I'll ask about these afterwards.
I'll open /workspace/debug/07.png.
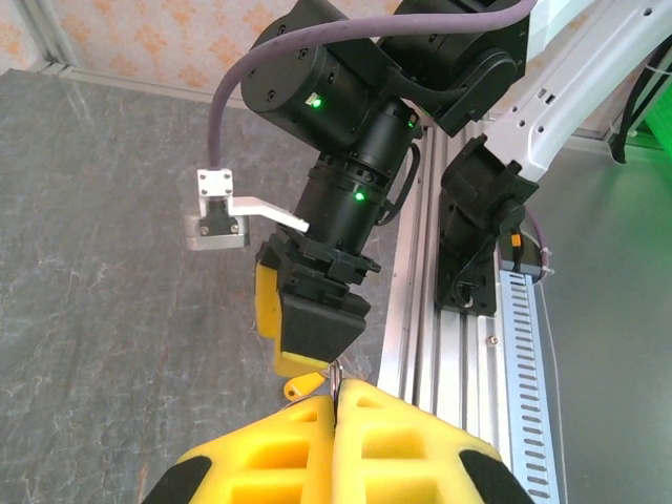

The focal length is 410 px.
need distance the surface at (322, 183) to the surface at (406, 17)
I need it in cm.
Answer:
11.0 centimeters
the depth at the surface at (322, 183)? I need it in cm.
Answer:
27.1 centimeters
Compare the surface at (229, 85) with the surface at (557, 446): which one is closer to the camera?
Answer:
The surface at (229, 85)
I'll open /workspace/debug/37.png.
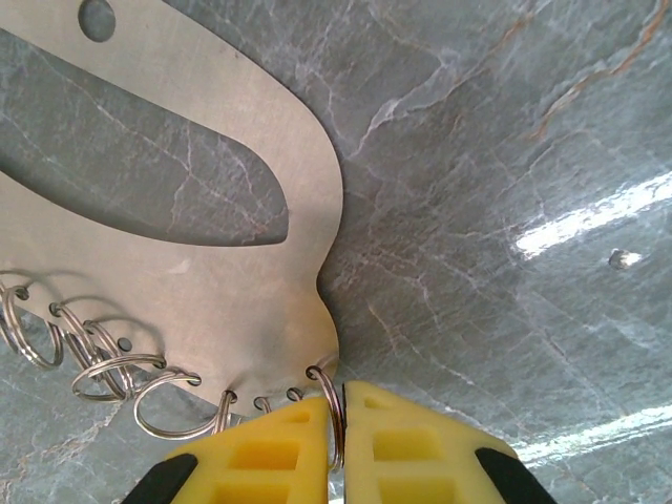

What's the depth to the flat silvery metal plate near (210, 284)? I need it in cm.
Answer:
9.9 centimeters
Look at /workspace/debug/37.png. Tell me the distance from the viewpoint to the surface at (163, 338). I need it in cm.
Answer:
10.8 centimeters
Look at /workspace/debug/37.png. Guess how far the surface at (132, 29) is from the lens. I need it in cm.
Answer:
8.2 centimeters
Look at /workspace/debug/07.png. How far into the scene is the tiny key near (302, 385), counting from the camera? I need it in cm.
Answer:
40.1 centimeters
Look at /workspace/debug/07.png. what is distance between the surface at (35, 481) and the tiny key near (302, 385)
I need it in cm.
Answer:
23.7 centimeters
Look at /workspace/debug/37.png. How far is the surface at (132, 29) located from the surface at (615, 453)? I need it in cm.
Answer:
14.2 centimeters
